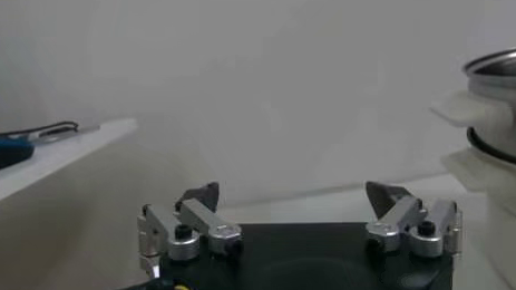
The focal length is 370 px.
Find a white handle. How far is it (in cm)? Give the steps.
Position in the image: (467, 109)
Edges: (430, 109), (510, 109)
Apparent size = 510 - 430 = 80 px
Physical size ~ 7.4 cm
Depth = focal length * physical size / apparent size = 370 * 7.4 / 80 = 34.2 cm
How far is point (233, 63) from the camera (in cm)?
66.6
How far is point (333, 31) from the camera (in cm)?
64.3
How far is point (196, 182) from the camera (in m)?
0.71
